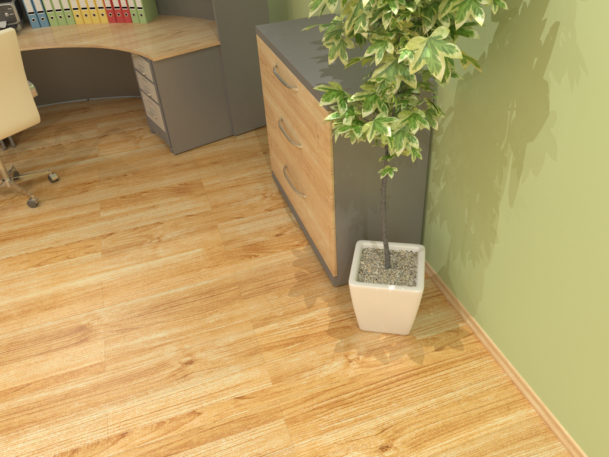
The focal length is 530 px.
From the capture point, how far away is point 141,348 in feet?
7.73

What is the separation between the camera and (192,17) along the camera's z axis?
407 centimetres

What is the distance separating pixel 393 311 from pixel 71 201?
7.45 ft

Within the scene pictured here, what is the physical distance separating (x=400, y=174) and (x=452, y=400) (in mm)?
959

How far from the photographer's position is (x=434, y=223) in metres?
2.45

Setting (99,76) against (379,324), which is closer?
(379,324)

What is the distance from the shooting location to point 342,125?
5.54 ft

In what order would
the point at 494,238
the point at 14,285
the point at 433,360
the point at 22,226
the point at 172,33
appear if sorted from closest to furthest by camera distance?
the point at 494,238, the point at 433,360, the point at 14,285, the point at 22,226, the point at 172,33

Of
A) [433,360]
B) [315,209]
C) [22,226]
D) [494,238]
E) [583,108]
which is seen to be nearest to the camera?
[583,108]

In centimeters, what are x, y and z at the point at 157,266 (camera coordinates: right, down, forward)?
(-78, 20, 281)

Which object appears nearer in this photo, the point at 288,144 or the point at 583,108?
the point at 583,108

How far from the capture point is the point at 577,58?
1.42 m

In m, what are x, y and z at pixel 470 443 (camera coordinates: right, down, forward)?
(0.60, 0.77, 1.90)

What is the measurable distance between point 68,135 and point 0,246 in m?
1.42

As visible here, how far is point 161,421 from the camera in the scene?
205 cm

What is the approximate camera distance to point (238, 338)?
237cm

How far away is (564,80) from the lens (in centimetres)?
148

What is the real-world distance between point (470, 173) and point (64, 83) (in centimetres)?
391

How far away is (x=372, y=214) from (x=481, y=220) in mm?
513

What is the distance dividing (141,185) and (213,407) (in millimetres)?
1858

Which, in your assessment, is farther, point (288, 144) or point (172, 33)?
point (172, 33)

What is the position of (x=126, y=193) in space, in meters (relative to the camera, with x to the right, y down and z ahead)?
(-1.16, -0.23, 3.42)

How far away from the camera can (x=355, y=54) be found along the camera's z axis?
240cm
